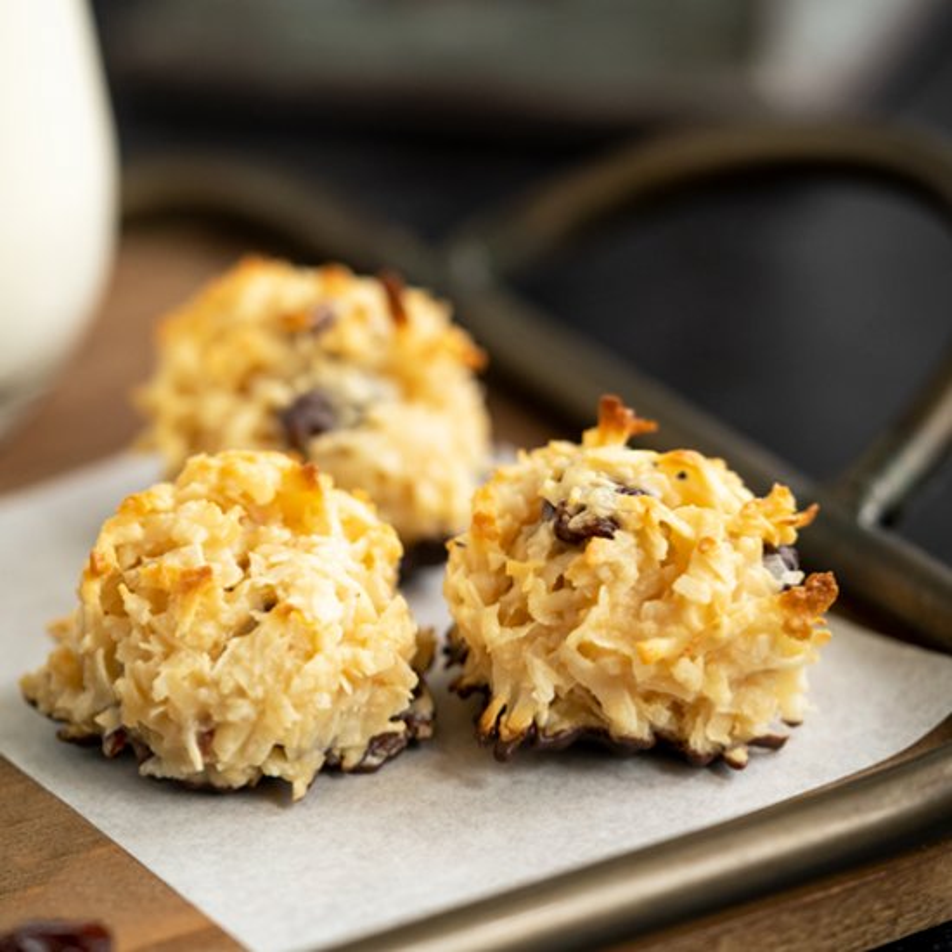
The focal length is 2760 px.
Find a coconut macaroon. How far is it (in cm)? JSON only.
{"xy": [239, 629], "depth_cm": 31.9}
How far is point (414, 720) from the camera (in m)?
0.328
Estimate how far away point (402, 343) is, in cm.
38.4
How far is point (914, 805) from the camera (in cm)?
30.8
